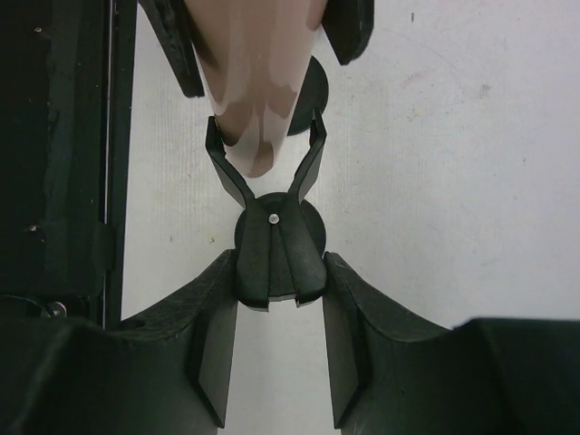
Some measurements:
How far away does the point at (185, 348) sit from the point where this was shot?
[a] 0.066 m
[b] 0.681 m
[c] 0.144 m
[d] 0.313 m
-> a
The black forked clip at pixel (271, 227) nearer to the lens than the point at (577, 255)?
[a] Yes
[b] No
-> a
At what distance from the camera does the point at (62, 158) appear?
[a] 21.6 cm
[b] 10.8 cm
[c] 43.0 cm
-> c
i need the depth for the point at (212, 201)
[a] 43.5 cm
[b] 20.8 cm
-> a
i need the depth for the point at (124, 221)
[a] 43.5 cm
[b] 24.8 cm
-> a
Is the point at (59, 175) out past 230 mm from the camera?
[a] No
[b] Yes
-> b
